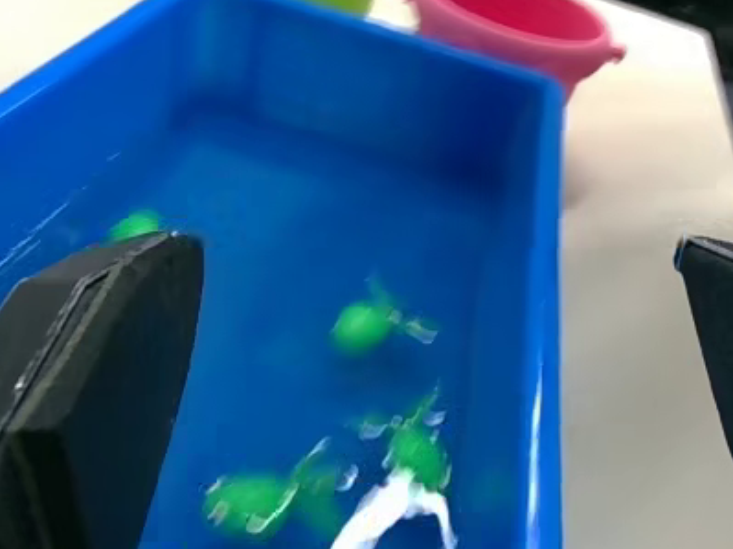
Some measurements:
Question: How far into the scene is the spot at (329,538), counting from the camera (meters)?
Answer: 0.219 m

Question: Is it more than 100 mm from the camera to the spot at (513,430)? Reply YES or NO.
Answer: YES

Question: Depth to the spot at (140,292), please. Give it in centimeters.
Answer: 7.8 cm

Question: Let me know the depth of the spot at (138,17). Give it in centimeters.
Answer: 30.1 cm

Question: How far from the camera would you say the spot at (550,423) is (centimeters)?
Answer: 18.9 cm

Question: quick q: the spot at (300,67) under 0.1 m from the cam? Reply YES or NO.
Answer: NO

